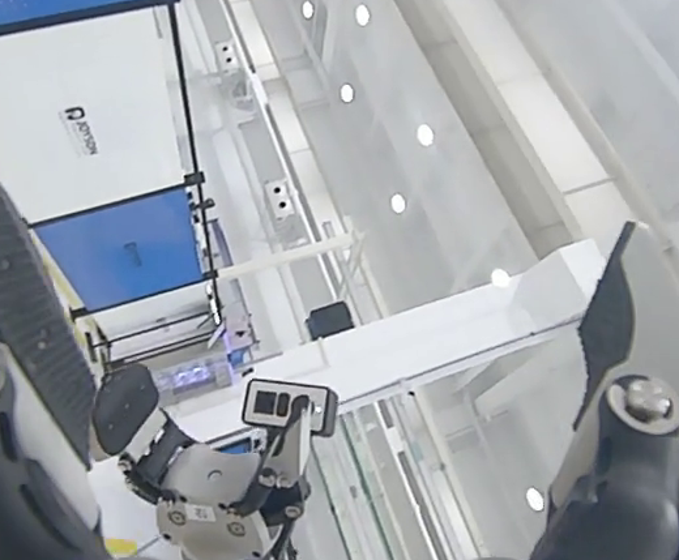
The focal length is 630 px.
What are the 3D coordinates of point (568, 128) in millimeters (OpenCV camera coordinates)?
(1966, -1296, 5283)

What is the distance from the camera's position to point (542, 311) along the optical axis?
5335 millimetres

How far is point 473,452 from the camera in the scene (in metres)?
7.043

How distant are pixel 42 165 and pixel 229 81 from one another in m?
4.462

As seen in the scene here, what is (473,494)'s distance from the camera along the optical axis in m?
6.901

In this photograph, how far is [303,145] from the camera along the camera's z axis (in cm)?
756.0

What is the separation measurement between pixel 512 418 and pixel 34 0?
19.462ft

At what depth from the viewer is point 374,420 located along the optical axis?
23.301 ft

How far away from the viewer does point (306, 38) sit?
7560 mm

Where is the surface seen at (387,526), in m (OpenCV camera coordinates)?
(0.497, 2.570, 6.850)

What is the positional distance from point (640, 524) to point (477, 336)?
537.5cm

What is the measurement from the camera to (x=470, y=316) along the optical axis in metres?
5.363

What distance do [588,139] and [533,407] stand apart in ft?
8.933

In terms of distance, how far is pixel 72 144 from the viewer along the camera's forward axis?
3022mm

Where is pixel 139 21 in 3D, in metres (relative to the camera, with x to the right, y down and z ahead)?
(-0.839, -1.081, 2.470)

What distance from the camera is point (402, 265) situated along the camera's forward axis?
23.237 feet
